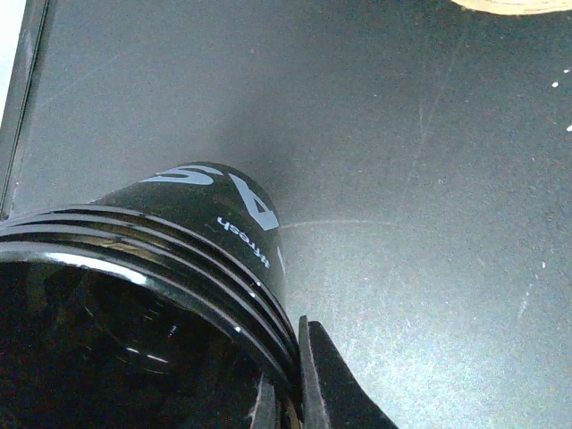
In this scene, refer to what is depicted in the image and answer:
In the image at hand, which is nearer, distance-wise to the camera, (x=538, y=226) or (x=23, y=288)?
(x=23, y=288)

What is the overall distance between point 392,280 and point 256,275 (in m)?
0.120

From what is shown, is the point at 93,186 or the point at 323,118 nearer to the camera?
the point at 323,118

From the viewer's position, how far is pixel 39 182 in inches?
9.27

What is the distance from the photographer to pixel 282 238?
20.5 centimetres

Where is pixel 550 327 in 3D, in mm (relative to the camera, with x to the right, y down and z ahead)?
(138, 58, 182)

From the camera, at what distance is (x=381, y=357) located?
0.207 meters

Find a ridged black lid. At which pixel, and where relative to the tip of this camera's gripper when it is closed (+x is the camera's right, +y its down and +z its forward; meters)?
(134, 295), offset (-0.054, -0.006, 0.026)

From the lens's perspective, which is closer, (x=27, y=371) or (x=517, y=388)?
(x=27, y=371)

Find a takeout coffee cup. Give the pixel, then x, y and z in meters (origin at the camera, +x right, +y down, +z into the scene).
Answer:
[223, 210], at (-0.021, -0.002, 0.115)

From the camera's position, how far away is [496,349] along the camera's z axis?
190mm

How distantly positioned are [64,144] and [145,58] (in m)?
0.080

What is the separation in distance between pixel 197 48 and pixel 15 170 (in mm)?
157

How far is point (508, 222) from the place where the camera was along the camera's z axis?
176mm

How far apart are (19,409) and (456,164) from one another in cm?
19.5

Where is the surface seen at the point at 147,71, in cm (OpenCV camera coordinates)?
(-8.0, -8.5, 20.2)

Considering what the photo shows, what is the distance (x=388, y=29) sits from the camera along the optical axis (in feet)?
0.557

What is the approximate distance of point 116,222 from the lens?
0.075 meters

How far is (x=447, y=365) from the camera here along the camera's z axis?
0.199 metres
